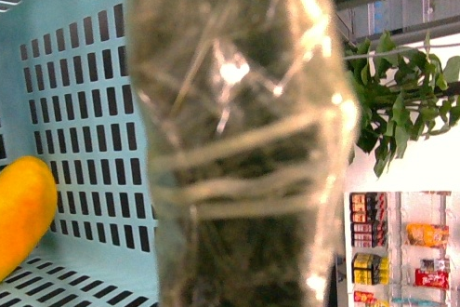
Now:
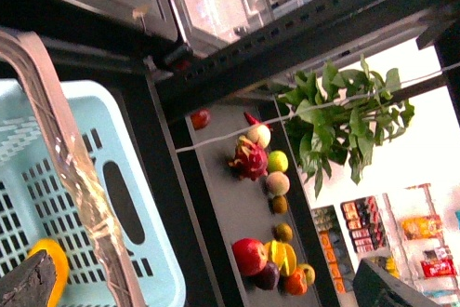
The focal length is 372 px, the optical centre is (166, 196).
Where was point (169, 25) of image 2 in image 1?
out of view
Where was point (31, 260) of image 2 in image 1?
on the gripper
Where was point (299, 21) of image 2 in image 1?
out of view
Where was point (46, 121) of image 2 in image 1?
out of view
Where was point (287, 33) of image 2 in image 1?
out of view
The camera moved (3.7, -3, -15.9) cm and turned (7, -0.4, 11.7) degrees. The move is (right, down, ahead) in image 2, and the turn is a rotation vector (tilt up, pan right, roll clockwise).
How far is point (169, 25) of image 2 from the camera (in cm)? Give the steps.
Match in image 1: out of view, so can't triangulate
Depth: about 70.7 cm
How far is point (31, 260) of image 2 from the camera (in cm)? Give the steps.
Match in image 1: it moves with the camera, so can't triangulate
Depth: about 9.2 cm
